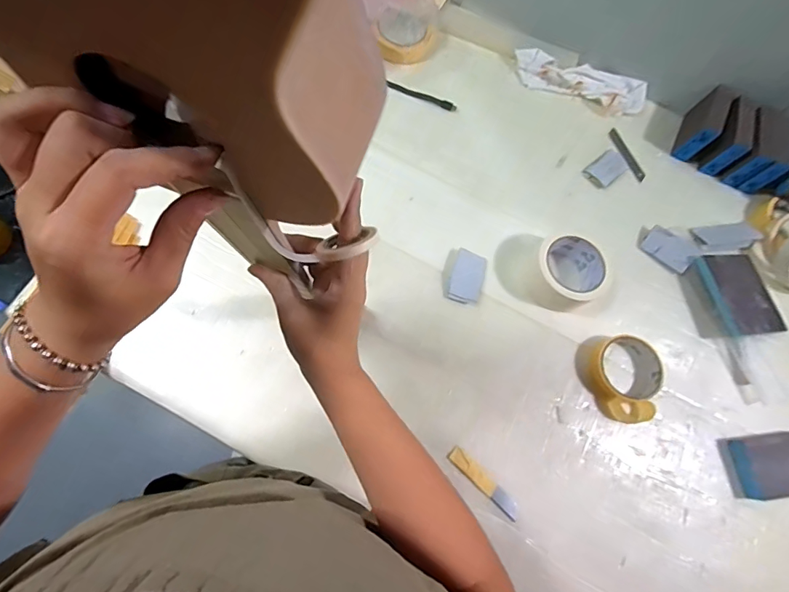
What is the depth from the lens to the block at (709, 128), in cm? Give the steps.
Opposite edges: (721, 85), (686, 161)
True span across the view ≈ 13.1 cm
Span in the image = √((721 - 686)² + (161 - 85)²) = 84 px
Focal length ≈ 440 px
Distance from the camera = focal length · true span / span in the image = 440 · 13.1 / 84 = 68.6 cm
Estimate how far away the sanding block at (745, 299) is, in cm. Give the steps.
Opposite edges: (716, 254), (758, 334)
True span across the view ≈ 12.6 cm
Span in the image = √((758 - 716)² + (334 - 254)²) = 90 px
Distance from the camera = focal length · true span / span in the image = 440 · 12.6 / 90 = 61.6 cm
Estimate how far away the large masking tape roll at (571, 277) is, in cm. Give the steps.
Opposite edges: (568, 234), (568, 310)
True span across the view ≈ 10.3 cm
Span in the image = 310 - 234 = 76 px
Distance from the camera = focal length · true span / span in the image = 440 · 10.3 / 76 = 59.6 cm
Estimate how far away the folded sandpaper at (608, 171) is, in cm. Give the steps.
Opposite edges: (590, 181), (621, 155)
True span across the view ≈ 6.4 cm
Span in the image = √((621 - 590)² + (181 - 155)²) = 40 px
Distance from the camera = focal length · true span / span in the image = 440 · 6.4 / 40 = 70.4 cm
